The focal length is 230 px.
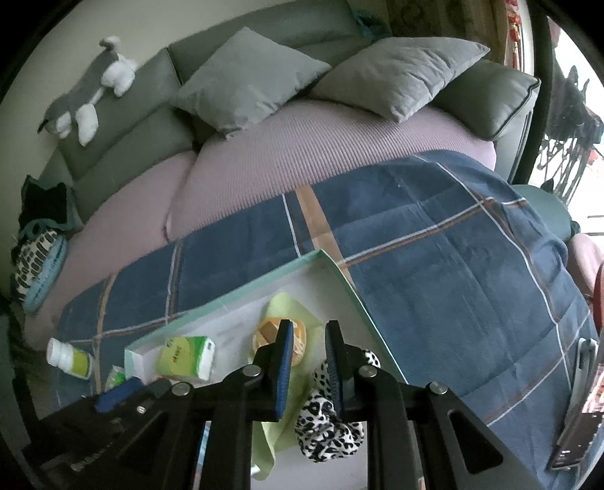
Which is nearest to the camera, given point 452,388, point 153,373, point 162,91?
point 452,388

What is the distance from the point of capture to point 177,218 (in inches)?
17.00

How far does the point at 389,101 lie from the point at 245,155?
320mm

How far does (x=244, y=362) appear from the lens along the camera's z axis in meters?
0.213

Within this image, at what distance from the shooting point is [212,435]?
0.045 meters

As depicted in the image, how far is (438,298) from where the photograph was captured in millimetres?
192

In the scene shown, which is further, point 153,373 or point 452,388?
point 153,373

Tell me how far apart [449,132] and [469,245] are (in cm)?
33.8

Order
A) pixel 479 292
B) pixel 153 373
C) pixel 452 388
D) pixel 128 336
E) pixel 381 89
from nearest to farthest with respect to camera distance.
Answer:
pixel 452 388 < pixel 479 292 < pixel 153 373 < pixel 128 336 < pixel 381 89

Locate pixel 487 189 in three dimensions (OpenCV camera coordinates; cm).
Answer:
(24.0, -10.1, 22.5)

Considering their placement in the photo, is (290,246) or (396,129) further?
(396,129)

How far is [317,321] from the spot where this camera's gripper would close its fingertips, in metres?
0.090

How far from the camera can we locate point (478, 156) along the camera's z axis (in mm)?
347

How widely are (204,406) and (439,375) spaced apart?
18.1 cm

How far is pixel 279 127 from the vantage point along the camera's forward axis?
0.485 metres

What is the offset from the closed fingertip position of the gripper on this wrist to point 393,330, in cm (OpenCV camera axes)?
(7.8, 2.1, 6.3)

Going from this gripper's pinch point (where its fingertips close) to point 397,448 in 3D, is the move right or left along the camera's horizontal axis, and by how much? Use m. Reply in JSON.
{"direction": "right", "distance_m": 0.021}

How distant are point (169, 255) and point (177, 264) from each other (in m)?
0.040

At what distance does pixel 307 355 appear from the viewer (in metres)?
0.196

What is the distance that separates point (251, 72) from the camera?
1.552 feet

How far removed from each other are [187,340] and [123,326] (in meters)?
0.182

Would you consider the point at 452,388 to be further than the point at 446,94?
No

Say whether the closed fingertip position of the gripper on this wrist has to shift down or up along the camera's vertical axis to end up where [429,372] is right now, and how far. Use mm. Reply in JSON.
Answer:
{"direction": "down", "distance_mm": 54}

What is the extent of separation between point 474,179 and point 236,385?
346 mm

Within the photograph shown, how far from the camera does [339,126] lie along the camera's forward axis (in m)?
0.419

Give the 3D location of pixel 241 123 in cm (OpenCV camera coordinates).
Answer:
(-17.5, -38.7, 52.5)

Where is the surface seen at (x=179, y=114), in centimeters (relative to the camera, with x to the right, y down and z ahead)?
(-48.0, -57.5, 64.3)
